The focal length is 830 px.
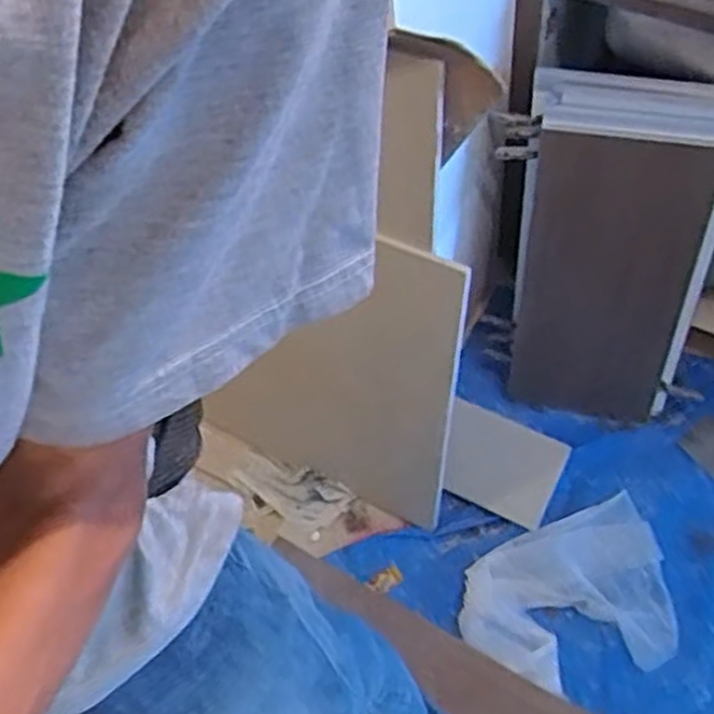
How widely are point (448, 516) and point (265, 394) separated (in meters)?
0.482

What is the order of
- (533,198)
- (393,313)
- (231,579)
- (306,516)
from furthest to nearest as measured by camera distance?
(306,516) > (533,198) > (393,313) > (231,579)

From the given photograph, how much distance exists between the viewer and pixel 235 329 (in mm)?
286

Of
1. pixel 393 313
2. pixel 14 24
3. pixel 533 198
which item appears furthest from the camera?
pixel 533 198

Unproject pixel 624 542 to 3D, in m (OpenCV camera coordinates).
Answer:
(0.564, 0.391, 1.734)

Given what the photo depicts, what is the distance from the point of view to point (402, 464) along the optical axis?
5.245 ft

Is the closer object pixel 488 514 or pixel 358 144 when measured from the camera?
pixel 358 144

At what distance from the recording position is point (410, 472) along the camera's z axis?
1.601m

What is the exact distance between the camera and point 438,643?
128.1 cm

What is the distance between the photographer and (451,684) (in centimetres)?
124.7

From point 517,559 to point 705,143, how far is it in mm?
902

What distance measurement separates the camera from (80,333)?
9.44 inches

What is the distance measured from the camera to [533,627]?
167.2 cm

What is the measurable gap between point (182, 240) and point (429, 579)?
1.591 m

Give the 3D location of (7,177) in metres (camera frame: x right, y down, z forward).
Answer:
(-0.073, -0.038, 0.177)

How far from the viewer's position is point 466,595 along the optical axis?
169.9 cm

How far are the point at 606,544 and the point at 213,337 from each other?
63.47 inches

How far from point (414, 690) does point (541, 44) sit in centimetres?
114.4

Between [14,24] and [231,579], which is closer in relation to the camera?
[14,24]

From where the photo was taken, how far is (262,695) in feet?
1.928

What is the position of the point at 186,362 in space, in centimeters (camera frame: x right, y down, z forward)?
(-5.6, 0.2, 27.7)

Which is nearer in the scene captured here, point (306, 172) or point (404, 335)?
point (306, 172)

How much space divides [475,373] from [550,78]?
0.778m
